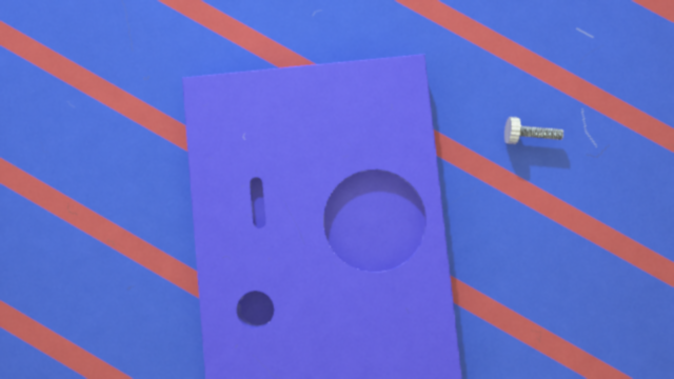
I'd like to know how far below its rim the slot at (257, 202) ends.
Approx. 0.005 m

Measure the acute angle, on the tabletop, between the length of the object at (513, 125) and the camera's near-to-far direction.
Approx. 84°

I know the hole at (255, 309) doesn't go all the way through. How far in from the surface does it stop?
Approx. 0.012 m

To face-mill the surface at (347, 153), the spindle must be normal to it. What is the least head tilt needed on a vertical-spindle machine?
Approx. 0°

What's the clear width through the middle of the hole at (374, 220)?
Approx. 0.045 m

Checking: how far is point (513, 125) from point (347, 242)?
Approx. 0.091 m

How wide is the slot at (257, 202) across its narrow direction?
Approx. 0.006 m

